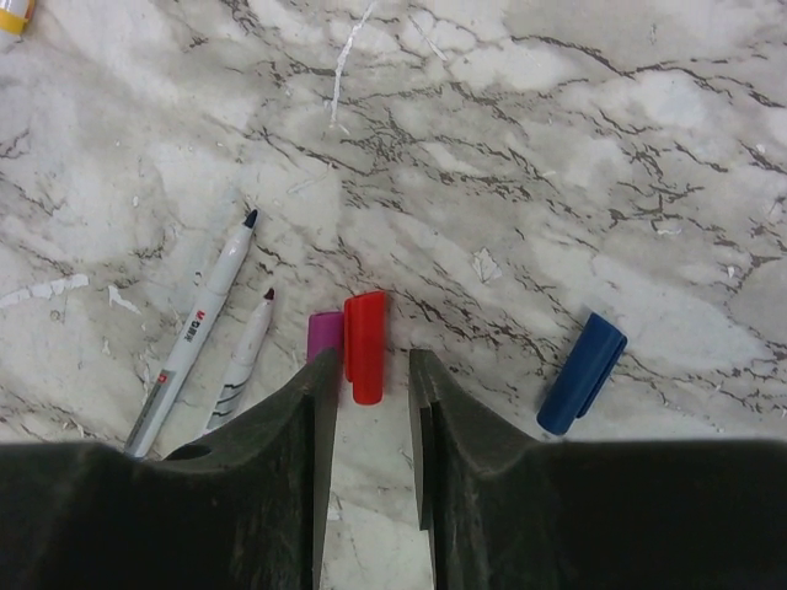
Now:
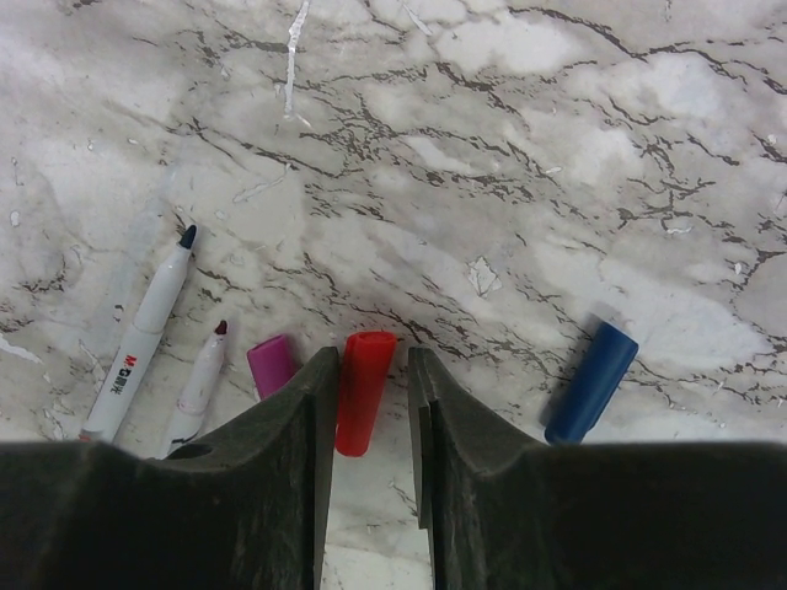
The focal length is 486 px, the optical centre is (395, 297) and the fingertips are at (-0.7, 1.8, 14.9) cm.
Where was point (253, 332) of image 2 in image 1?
[295, 301]
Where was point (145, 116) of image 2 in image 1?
[230, 125]
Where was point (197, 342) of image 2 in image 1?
[252, 306]
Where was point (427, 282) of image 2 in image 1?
[437, 267]
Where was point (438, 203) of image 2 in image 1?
[448, 199]
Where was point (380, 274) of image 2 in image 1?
[398, 258]
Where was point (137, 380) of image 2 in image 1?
[204, 333]
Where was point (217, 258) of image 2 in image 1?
[272, 238]
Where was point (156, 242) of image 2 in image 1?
[229, 223]
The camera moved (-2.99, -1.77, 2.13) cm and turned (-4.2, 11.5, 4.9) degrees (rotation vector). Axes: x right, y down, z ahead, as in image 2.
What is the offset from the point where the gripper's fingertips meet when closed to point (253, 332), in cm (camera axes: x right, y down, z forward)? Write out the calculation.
Same point in image 1: (295, 301)
Lens distortion: small
With the camera's turn undone = (295, 301) rotated by (4.2, -11.5, -4.9) degrees = (186, 278)
Shift in x = 186 - 253 = -67 px
Pixels from centre = 186 - 395 = -209 px
Depth = (focal length * move right - pixels from centre * move ahead) / shift = (486 * (-2.99) - (-209) * 2.13) / (-67) = (-1453.14 - (-445.17)) / (-67) = -1007.97 / (-67) = 15.0 cm
Right of the camera = (x - centre x) * depth / focal length = (253 - 395) * 15.0 / 486 = -4.4 cm
Down from the camera = (y - centre y) * depth / focal length = (332 - 297) * 15.0 / 486 = 1.1 cm
Offset = (right, down, depth) - fingertips = (-4.4, 1.1, 15.0) - (-0.7, 1.8, 14.9) = (-3.7, -0.7, 0.1) cm
Between the fingers? maybe
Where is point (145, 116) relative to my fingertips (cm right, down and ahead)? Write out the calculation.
Same point in image 1: (230, 125)
Lens distortion: small
With the camera's turn undone = (230, 125) rotated by (4.2, -11.5, -4.9) degrees = (86, 85)
Shift in x = 86 - 145 = -59 px
Pixels from centre = 86 - 395 = -309 px
Depth = (focal length * move right - pixels from centre * move ahead) / shift = (486 * (-2.99) - (-309) * 2.13) / (-59) = (-1453.14 - (-658.17)) / (-59) = -794.97 / (-59) = 13.5 cm
Right of the camera ~ -7.1 cm
Down from the camera ~ -5.1 cm
Offset = (right, down, depth) - fingertips = (-7.1, -5.1, 13.5) - (-0.7, 1.8, 14.9) = (-6.4, -6.9, -1.4) cm
Between the fingers? no
